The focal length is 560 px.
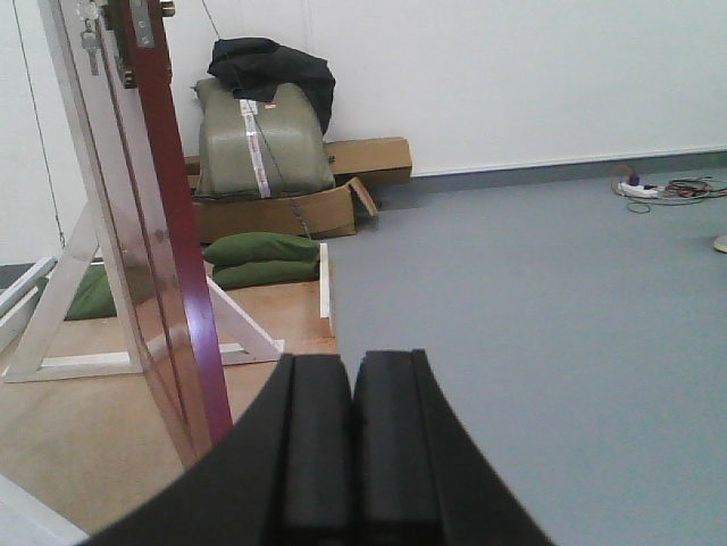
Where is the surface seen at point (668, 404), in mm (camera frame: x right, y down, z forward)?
(824, 402, 1474)

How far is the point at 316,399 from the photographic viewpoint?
10.6 cm

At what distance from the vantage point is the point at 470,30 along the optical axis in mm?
2932

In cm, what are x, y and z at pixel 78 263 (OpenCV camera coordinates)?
(-79.6, 4.0, 165.5)

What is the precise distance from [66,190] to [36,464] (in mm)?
1379

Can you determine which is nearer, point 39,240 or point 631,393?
point 631,393

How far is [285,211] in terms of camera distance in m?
2.64

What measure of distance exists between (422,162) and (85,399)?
7.099ft

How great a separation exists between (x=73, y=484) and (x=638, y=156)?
318.4cm

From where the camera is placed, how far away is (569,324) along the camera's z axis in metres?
1.86

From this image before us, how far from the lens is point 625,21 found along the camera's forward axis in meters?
2.96

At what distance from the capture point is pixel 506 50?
2984 millimetres

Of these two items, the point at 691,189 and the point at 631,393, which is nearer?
the point at 631,393

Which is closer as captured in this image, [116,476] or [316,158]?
[116,476]

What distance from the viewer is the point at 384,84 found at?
3.02 meters

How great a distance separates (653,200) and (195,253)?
2.74m

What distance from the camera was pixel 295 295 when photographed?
7.098 ft

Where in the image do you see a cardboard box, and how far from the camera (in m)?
(285, 209), 2.636 m

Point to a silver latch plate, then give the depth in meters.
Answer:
(141, 24), 0.703 meters
